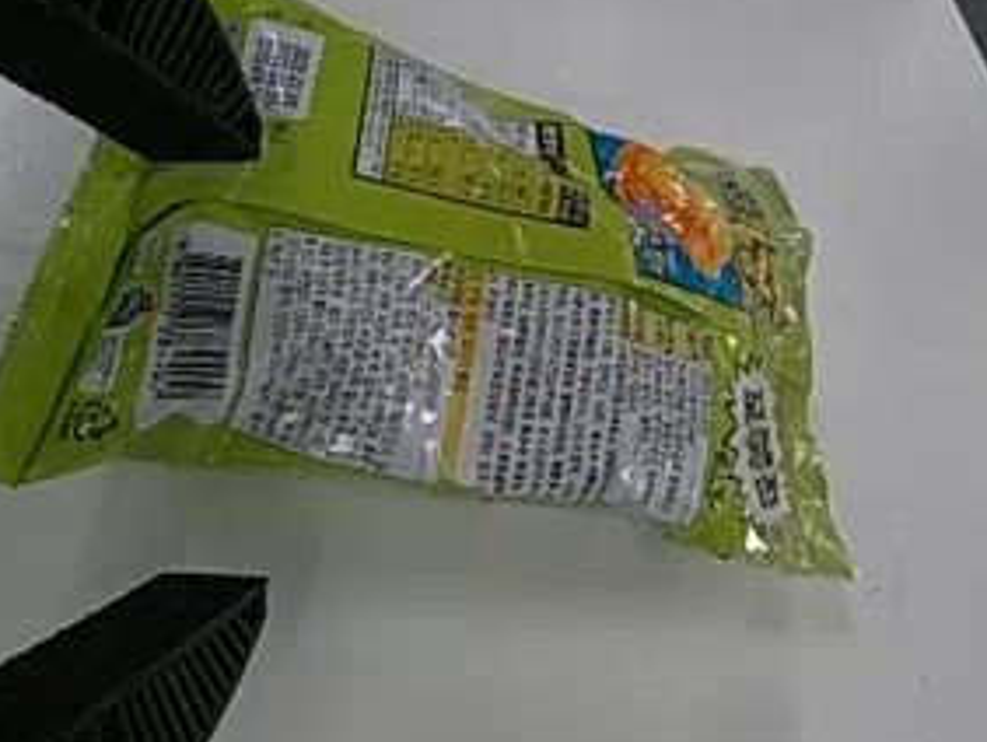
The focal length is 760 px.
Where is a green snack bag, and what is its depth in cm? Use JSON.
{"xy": [467, 302], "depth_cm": 19.8}
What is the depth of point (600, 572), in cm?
23.0
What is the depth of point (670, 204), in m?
0.244
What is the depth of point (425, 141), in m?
0.207
